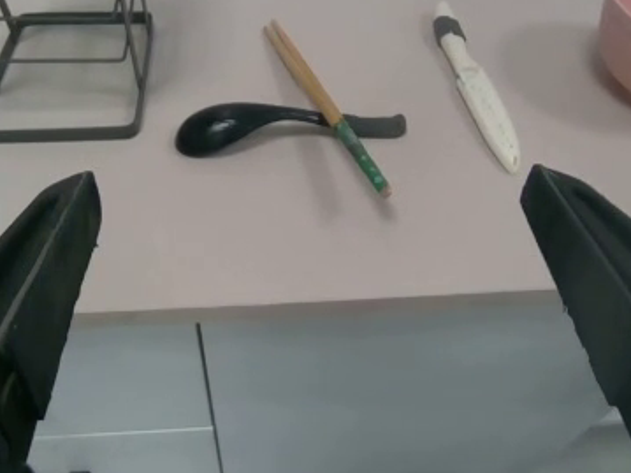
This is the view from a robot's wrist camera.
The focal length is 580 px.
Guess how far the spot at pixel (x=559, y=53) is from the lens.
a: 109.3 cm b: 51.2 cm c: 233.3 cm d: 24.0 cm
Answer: b
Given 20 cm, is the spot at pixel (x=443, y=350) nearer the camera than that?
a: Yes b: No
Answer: b
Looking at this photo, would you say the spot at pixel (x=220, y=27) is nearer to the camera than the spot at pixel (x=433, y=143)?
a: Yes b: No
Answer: b
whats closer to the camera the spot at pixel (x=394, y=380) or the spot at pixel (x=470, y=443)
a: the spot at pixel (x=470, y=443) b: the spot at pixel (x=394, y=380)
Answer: b
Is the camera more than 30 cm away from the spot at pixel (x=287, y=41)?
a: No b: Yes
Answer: b
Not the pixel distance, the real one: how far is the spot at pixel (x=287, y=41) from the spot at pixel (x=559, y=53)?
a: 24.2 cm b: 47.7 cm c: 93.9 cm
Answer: a
